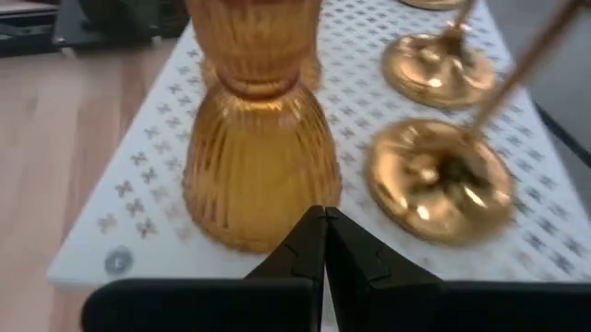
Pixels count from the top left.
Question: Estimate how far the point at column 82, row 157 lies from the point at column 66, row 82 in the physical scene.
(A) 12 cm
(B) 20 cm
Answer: (A)

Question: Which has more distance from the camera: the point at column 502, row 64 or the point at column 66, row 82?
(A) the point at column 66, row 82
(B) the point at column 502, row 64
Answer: (A)

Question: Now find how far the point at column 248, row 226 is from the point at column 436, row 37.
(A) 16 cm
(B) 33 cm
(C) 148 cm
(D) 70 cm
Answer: (A)

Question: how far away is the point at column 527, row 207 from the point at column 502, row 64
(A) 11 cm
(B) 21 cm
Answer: (A)

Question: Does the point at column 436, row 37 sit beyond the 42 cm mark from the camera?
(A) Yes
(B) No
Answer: (B)

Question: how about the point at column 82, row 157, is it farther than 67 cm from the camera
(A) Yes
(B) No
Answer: (B)

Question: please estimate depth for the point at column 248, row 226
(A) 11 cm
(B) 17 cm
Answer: (A)

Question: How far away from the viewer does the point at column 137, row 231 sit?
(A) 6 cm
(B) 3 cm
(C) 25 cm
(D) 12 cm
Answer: (D)

